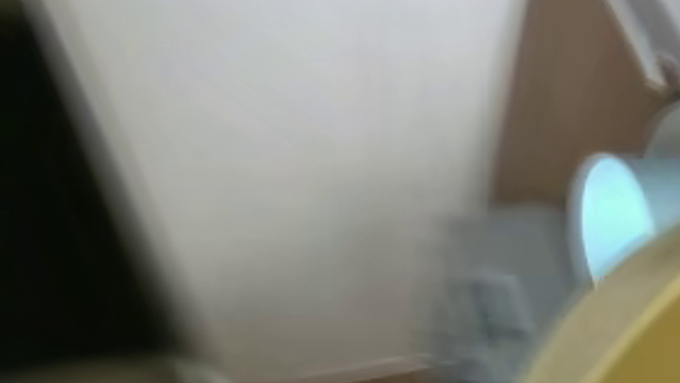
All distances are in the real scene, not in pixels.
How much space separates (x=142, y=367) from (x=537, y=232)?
0.622 metres

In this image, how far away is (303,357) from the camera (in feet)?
3.714

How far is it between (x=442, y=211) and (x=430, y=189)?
0.141 ft

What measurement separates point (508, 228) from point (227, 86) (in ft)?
0.904

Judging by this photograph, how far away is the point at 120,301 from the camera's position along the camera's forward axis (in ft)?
3.177

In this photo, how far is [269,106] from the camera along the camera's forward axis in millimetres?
760

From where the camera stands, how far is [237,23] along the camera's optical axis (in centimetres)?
68.5

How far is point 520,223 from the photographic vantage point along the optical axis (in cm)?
68.3

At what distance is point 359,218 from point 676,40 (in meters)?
0.648

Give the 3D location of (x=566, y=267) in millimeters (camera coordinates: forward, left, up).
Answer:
(659, -195, -64)

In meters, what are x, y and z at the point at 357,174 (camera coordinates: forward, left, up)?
(0.849, -0.021, 0.017)

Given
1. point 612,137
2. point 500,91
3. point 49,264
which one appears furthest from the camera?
point 49,264

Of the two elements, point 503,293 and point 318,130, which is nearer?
point 503,293

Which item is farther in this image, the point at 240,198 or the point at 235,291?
the point at 235,291

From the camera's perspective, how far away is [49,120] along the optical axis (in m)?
0.755

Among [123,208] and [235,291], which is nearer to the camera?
[123,208]

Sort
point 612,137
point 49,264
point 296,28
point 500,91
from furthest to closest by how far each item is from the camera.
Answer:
1. point 49,264
2. point 500,91
3. point 296,28
4. point 612,137

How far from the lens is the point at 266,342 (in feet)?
3.568

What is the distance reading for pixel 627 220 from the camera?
14.08 inches

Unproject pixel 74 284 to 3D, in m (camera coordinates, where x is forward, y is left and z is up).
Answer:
(0.934, 0.289, -0.106)

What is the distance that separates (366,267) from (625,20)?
0.720 metres

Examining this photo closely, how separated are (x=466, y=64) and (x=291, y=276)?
1.202ft

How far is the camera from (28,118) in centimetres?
75.1
